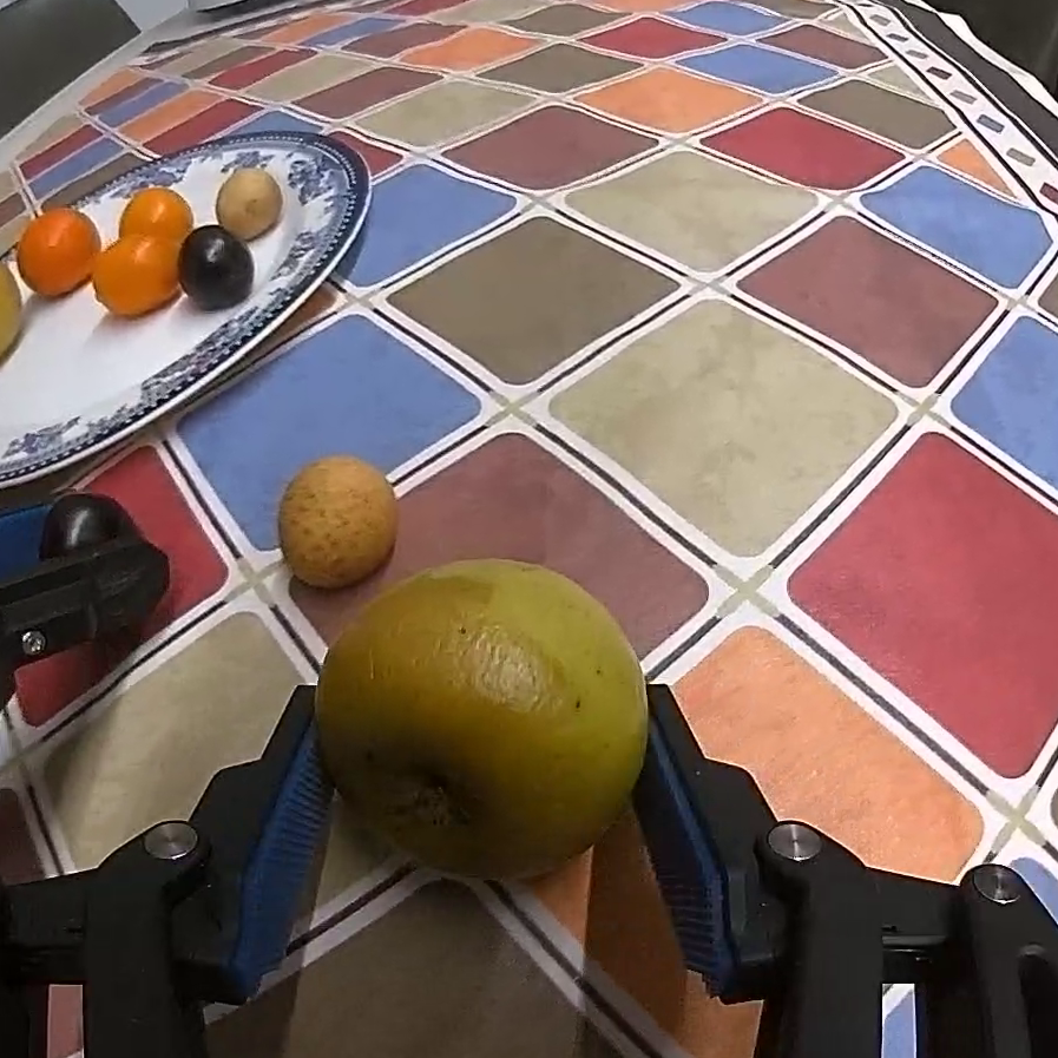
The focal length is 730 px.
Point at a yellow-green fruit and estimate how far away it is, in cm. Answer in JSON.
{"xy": [485, 692], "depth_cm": 8.5}
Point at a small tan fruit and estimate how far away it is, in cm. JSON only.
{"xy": [341, 506], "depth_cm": 14.5}
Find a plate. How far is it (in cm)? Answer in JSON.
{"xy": [79, 379], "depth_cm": 22.6}
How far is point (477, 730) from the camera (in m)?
0.085
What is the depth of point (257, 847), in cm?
7.5
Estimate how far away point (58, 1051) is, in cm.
9.8
